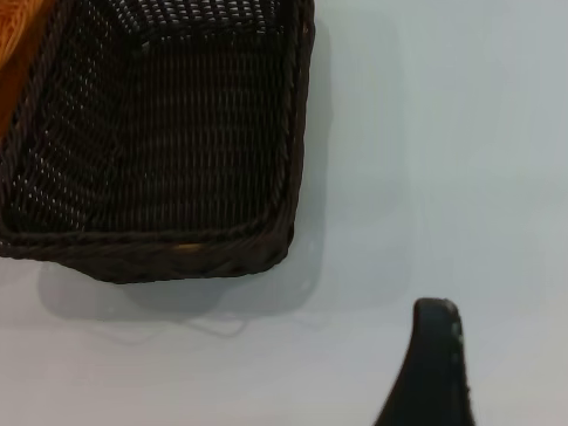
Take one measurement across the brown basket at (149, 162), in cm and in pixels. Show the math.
Actual size ≈ 19.0 cm
Opposite edges: (25, 92), (304, 117)
Apparent size = √((304 - 25)² + (117 - 92)²) = 280 px
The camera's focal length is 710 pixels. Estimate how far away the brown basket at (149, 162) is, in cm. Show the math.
Depth = focal length · actual size / apparent size = 710 · 19.0 / 280 = 48.2 cm
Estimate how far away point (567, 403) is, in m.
0.422
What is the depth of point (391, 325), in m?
0.451
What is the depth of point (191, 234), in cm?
41.3
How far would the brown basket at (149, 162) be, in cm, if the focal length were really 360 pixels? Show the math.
Depth = focal length · actual size / apparent size = 360 · 19.0 / 280 = 24.4 cm
